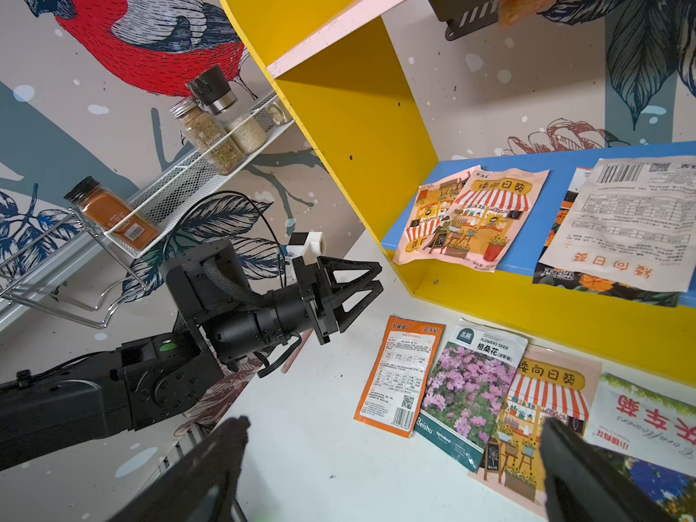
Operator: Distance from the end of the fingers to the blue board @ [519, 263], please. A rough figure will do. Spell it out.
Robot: twenty-eight centimetres
